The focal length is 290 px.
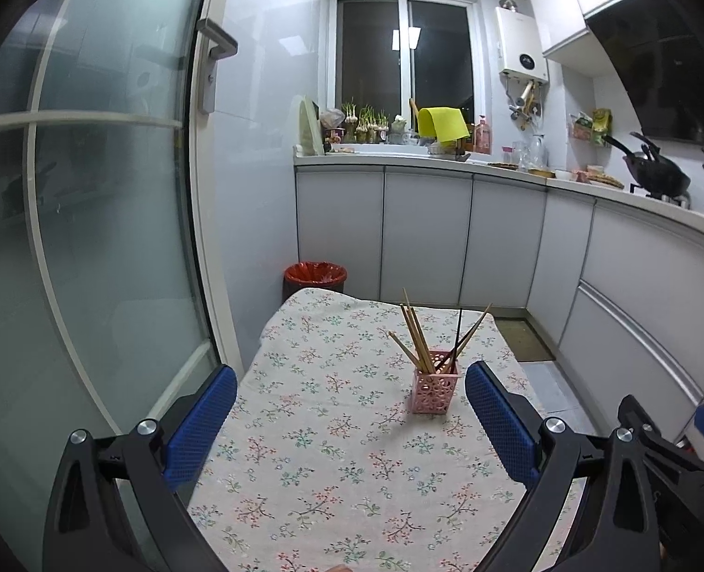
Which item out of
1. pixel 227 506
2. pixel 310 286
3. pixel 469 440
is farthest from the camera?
pixel 310 286

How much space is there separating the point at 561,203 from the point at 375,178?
0.843 meters

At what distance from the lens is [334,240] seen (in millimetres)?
1297

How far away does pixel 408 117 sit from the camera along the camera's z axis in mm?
1586

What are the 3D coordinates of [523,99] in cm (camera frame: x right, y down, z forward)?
(106.0, -115.7, 124.7)

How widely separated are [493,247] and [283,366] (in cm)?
108.8

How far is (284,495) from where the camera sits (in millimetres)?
313

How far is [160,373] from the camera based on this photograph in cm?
31.8

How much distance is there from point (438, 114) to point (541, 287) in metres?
1.004

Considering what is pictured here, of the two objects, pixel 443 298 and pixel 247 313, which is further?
pixel 443 298

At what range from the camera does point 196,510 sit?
0.258 metres

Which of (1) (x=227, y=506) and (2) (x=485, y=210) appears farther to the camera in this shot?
(2) (x=485, y=210)

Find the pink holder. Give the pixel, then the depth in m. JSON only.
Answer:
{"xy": [434, 392], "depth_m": 0.452}

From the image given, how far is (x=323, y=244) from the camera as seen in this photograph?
1.311 meters

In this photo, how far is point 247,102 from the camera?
68.5 centimetres

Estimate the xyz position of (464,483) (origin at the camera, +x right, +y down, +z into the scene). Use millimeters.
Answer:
(166, 292, 324)

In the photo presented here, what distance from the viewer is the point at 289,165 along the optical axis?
1.115 m

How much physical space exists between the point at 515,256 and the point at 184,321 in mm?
1359
